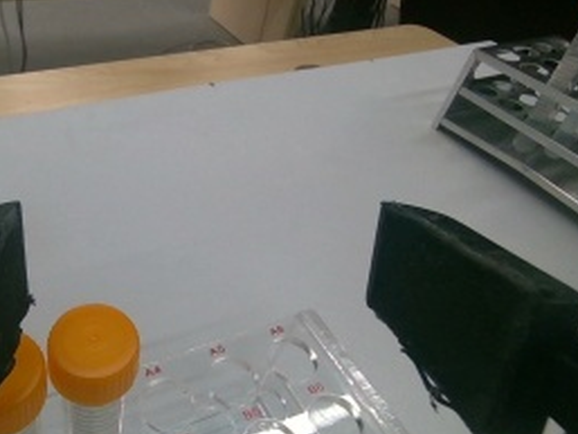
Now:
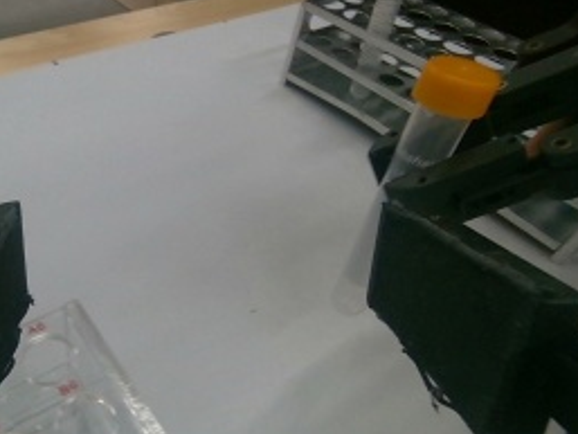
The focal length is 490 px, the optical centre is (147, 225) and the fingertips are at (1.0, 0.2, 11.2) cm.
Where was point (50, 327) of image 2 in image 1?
[287, 331]
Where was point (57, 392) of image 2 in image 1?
[308, 391]
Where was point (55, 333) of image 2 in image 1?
[292, 337]
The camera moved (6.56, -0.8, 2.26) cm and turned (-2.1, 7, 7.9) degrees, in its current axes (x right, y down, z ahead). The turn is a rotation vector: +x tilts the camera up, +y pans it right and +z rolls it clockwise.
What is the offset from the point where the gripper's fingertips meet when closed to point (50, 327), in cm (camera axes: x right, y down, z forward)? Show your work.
Match in image 1: (287, 331)
Lens distortion: small
With the camera's turn undone = (287, 331) rotated by (2.1, -7, -7.9) degrees = (235, 294)
Disparity in x = 235 - 50 = 185 px
Pixels from centre = 235 - 147 = 88 px
Depth = (focal length * move right - pixels from centre * move ahead) / disparity = (490 * 6.56 - 88 * 2.26) / 185 = (3214.4 - 198.88) / 185 = 3015.52 / 185 = 16.3 cm
Right of the camera = (x - centre x) * depth / focal length = (50 - 147) * 16.3 / 490 = -3.2 cm
Down from the camera = (y - centre y) * depth / focal length = (327 - 225) * 16.3 / 490 = 3.4 cm
Offset = (right, down, depth) - fingertips = (-3.2, 3.4, 16.3) - (1.0, 0.2, 11.2) = (-4.2, 3.2, 5.1) cm
Would closing now pinch that exact spot? no
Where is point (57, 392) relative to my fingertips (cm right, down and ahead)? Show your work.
Match in image 1: (308, 391)
Lens distortion: small
With the camera's turn undone = (308, 391) rotated by (2.1, -7, -7.9) degrees = (262, 347)
Disparity in x = 262 - 57 = 205 px
Pixels from centre = 262 - 147 = 115 px
Depth = (focal length * move right - pixels from centre * move ahead) / disparity = (490 * 6.56 - 115 * 2.26) / 205 = (3214.4 - 259.9) / 205 = 2954.5 / 205 = 14.4 cm
Right of the camera = (x - centre x) * depth / focal length = (57 - 147) * 14.4 / 490 = -2.6 cm
Down from the camera = (y - centre y) * depth / focal length = (392 - 225) * 14.4 / 490 = 4.9 cm
Offset = (right, down, depth) - fingertips = (-2.6, 4.9, 14.4) - (1.0, 0.2, 11.2) = (-3.6, 4.7, 3.2) cm
Would closing now pinch that exact spot? no
